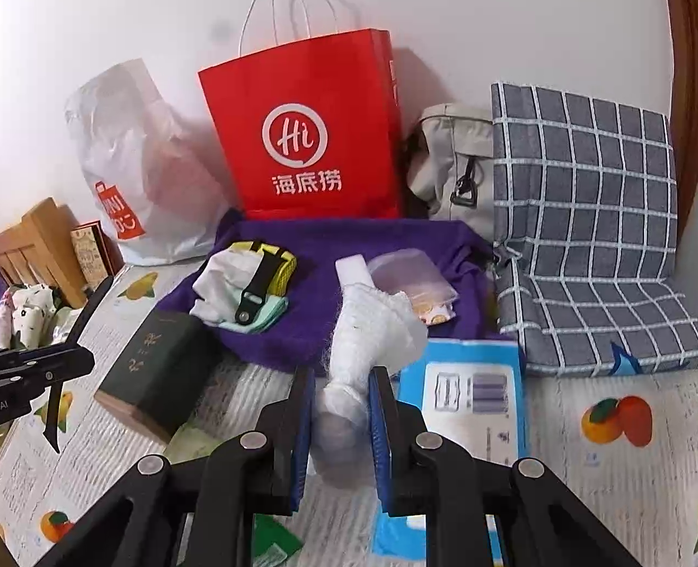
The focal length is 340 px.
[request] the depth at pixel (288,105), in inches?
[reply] 14
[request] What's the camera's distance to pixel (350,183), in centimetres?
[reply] 41
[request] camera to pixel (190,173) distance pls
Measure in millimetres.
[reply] 434
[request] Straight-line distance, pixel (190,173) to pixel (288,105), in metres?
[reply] 0.18
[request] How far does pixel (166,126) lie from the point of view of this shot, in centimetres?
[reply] 39
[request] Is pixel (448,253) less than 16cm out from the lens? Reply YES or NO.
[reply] NO
